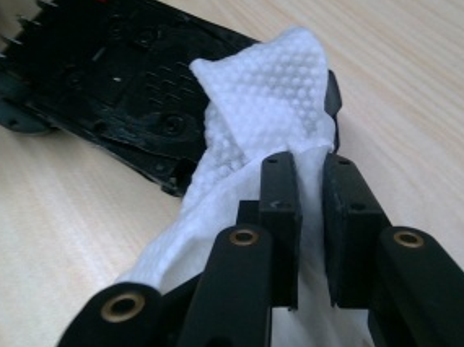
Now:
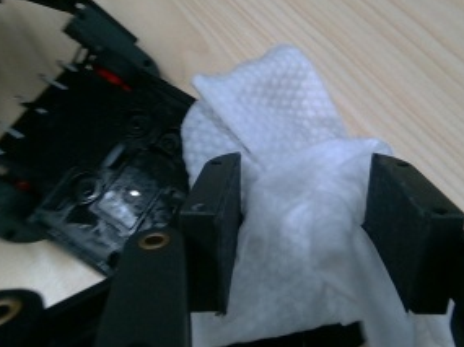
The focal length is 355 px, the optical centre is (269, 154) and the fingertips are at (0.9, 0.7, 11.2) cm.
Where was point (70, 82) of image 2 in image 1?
[61, 1]
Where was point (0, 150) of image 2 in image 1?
[5, 55]
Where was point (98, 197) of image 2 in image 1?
[85, 84]
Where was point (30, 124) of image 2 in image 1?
[29, 34]
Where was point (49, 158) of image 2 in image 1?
[44, 58]
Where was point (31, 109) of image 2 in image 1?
[29, 23]
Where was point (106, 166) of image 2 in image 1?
[91, 60]
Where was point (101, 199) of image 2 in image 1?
[88, 85]
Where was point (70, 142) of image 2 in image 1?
[62, 44]
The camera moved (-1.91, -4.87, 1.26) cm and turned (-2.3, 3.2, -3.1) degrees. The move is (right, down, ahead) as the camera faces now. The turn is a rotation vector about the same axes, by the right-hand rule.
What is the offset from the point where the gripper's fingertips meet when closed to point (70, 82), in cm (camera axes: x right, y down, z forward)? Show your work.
In image 1: (61, 1)
Lens distortion: small
Corrected for the turn = (61, 1) rotated by (2.3, -3.2, 3.1) degrees = (39, -34)
Disparity in y = -34 - 82 = -116 px
Pixels from centre = -34 - 154 = -188 px
Depth = (focal length * move down - pixels from centre * move ahead) / disparity = (355 * (-4.87) - (-188) * 1.26) / (-116) = (-1728.85 - (-236.88)) / (-116) = -1491.97 / (-116) = 12.9 cm
Right of the camera = (x - centre x) * depth / focal length = (70 - 269) * 12.9 / 355 = -7.2 cm
Down from the camera = (y - centre y) * depth / focal length = (82 - 154) * 12.9 / 355 = -2.6 cm
Offset = (right, down, depth) - fingertips = (-7.2, -2.6, 12.9) - (0.9, 0.7, 11.2) = (-8.1, -3.3, 1.7) cm
Is that point where the fingertips would close? no
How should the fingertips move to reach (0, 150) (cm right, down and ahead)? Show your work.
In image 1: (5, 55)
Lens distortion: small
Corrected for the turn = (5, 55) rotated by (2.3, -3.2, 3.1) degrees = (-24, 19)
Disparity in y = 19 - 150 = -131 px
Pixels from centre = 19 - 154 = -135 px
Depth = (focal length * move down - pixels from centre * move ahead) / disparity = (355 * (-4.87) - (-135) * 1.26) / (-131) = (-1728.85 - (-170.1)) / (-131) = -1558.75 / (-131) = 11.9 cm
Right of the camera = (x - centre x) * depth / focal length = (0 - 269) * 11.9 / 355 = -9.0 cm
Down from the camera = (y - centre y) * depth / focal length = (150 - 154) * 11.9 / 355 = -0.1 cm
Offset = (right, down, depth) - fingertips = (-9.0, -0.1, 11.9) - (0.9, 0.7, 11.2) = (-9.9, -0.8, 0.7) cm
Is that point where the fingertips would close? no
